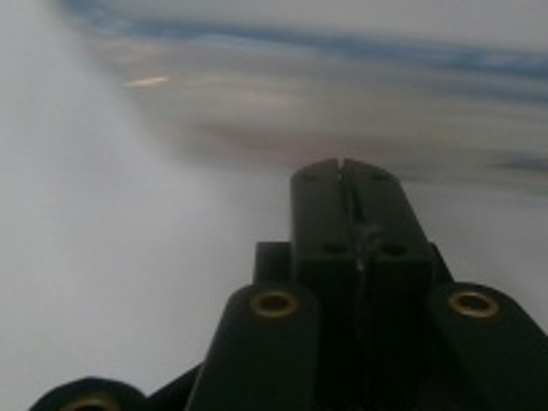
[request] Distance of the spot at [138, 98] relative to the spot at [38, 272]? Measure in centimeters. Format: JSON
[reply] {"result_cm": 5.1}
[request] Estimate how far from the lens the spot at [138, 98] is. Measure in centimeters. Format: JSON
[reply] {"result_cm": 15.2}
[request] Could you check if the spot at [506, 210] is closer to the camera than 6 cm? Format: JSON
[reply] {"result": false}
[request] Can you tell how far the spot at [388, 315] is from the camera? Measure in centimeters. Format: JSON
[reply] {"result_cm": 7.7}
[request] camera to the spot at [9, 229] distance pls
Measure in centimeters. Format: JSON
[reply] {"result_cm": 13.7}
